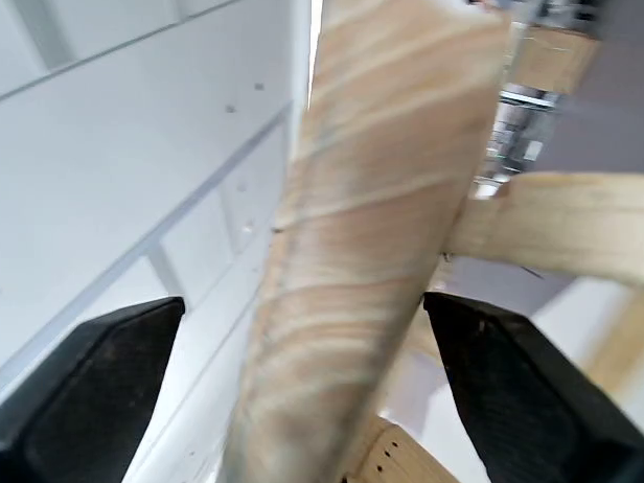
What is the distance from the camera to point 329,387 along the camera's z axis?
0.08 m

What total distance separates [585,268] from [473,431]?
0.148ft

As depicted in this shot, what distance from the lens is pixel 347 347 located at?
0.08 metres

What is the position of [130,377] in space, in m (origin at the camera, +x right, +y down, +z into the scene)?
(-0.044, 0.031, 0.070)

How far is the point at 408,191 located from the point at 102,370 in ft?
0.26

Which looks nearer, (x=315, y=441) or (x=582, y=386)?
(x=582, y=386)

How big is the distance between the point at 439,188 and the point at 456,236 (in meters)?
0.01

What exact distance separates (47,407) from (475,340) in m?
0.09

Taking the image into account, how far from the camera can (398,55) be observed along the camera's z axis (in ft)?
0.26

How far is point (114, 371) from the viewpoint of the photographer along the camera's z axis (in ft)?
0.21

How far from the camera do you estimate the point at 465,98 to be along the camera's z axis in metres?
0.08

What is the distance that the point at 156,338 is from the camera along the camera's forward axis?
8.2 cm

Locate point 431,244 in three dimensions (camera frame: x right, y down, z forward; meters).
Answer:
(0.028, 0.001, 0.082)

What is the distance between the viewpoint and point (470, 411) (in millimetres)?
70

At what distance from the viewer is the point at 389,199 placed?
0.08 m

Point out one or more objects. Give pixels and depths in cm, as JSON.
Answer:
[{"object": "stool", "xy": [350, 231], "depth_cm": 8.2}]
